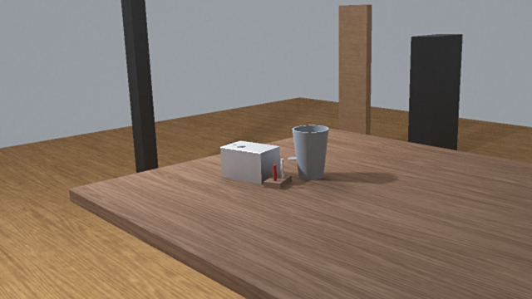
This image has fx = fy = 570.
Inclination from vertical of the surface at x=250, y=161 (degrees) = 0 deg
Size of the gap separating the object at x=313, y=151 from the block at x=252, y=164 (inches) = 1.3 inches
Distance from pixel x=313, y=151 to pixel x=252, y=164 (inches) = 5.2 inches
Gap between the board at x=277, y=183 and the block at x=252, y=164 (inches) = 0.3 inches
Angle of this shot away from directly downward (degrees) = 76 deg
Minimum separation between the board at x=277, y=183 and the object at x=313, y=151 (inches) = 1.0 inches
